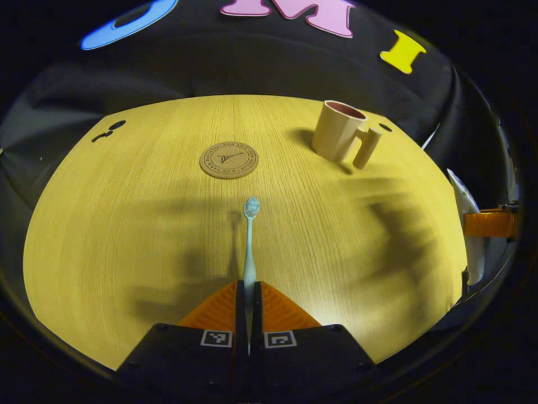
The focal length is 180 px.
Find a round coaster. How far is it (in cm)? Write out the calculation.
Position in the image: (230, 159)
Opposite edges: (199, 160), (258, 160)
Size in pixels = 258 − 199 = 59 px
Real size ≈ 8.8 cm
Depth = focal length × real size ÷ size in pixels = 180 × 8.8 ÷ 59 = 26.8 cm
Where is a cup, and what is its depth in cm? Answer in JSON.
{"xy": [339, 122], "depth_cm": 21.3}
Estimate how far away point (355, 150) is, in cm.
29.5
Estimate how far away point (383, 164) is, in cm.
28.4
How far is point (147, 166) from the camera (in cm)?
24.5
